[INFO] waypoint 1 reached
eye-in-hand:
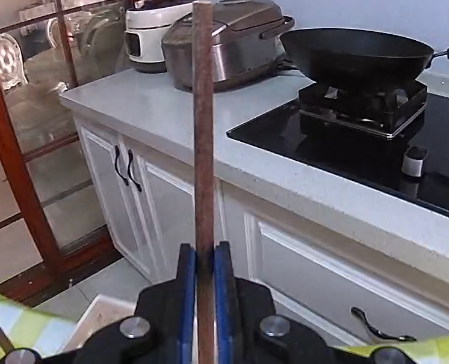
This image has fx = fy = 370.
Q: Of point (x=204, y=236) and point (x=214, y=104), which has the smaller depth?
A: point (x=204, y=236)
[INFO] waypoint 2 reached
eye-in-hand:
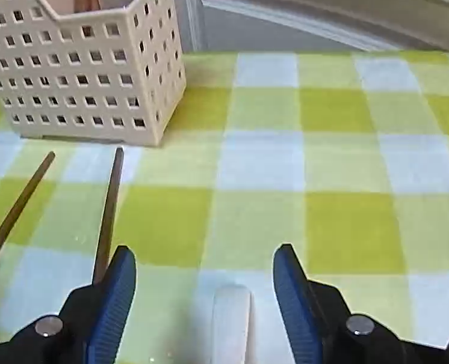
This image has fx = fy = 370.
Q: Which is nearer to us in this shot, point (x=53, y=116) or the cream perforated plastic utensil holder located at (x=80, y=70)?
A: cream perforated plastic utensil holder located at (x=80, y=70)
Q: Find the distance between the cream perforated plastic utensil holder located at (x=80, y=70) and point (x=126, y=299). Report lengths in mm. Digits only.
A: 166
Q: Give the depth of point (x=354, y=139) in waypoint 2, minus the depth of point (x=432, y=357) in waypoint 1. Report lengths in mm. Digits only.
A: -96
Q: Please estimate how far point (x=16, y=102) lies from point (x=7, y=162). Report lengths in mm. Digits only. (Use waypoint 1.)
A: 229
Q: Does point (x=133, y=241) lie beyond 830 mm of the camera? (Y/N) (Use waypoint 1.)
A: Y.
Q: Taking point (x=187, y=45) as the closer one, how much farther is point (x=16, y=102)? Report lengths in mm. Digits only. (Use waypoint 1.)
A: 328
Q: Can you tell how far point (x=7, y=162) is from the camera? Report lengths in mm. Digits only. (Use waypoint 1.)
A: 1209
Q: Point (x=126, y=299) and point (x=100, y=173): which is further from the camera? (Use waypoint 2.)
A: point (x=100, y=173)
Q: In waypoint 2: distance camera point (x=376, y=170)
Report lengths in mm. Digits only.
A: 229
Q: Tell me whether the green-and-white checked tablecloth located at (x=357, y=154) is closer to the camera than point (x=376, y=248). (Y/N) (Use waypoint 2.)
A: N.
